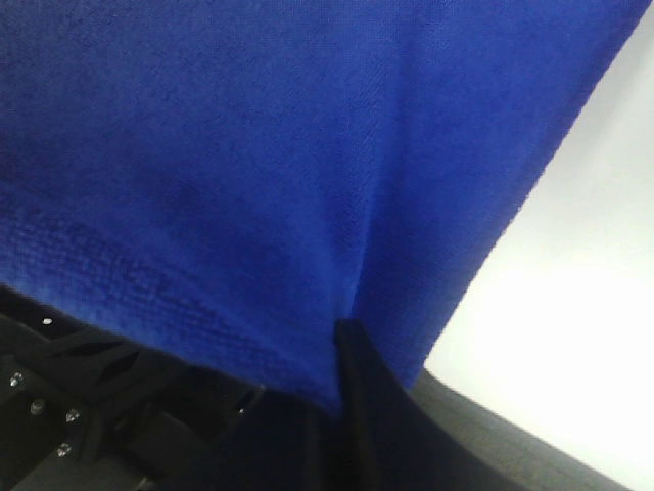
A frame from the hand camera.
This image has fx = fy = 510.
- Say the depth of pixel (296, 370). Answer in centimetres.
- 9 centimetres
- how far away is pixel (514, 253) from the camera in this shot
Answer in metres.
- 0.27 metres
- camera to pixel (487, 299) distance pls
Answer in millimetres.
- 282 millimetres
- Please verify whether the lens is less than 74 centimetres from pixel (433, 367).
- yep
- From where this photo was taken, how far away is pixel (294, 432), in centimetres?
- 7 centimetres
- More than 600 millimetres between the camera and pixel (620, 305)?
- nope
